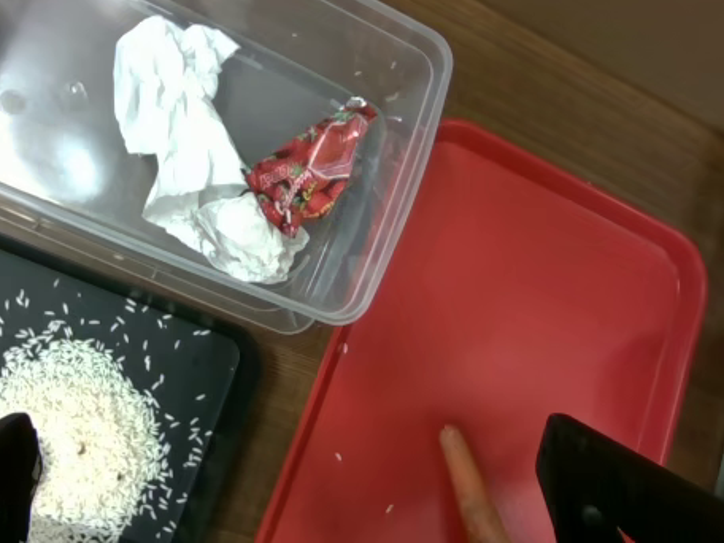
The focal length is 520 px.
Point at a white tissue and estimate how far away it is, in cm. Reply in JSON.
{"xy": [170, 59], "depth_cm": 33.4}
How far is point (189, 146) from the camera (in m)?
0.33
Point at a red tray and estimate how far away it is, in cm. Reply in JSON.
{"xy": [531, 321], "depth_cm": 41.5}
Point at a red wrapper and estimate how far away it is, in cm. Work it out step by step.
Pixel: (297, 180)
Opposite edges: (301, 135), (340, 193)
Span in the image = sqrt((340 - 301)^2 + (193 - 135)^2) = 70 px
Actual span: about 5.0 cm
Distance = focal length * actual span / span in the image = 520 * 5.0 / 70 = 37.1 cm
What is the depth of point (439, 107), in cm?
29.9
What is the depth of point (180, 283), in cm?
35.8
